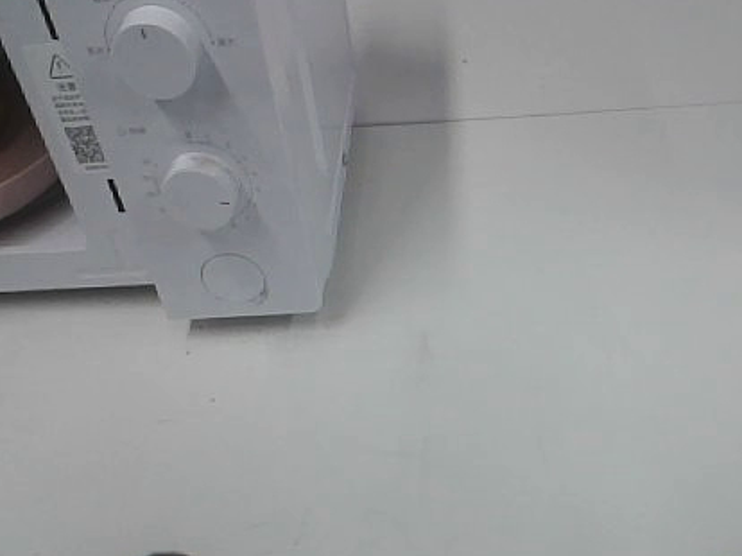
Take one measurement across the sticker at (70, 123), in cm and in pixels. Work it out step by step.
True size ≈ 6.2 cm
Edge pixels: (42, 44), (86, 169)
Apparent size = √((86 - 42)² + (169 - 44)²) = 133 px
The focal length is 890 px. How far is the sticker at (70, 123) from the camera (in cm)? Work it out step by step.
Depth = focal length × true size / apparent size = 890 × 6.2 / 133 = 41.5 cm
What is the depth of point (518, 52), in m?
0.76
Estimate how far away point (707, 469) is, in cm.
44.7
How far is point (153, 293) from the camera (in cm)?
56.4
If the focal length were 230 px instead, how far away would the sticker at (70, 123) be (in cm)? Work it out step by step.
Depth = focal length × true size / apparent size = 230 × 6.2 / 133 = 10.7 cm
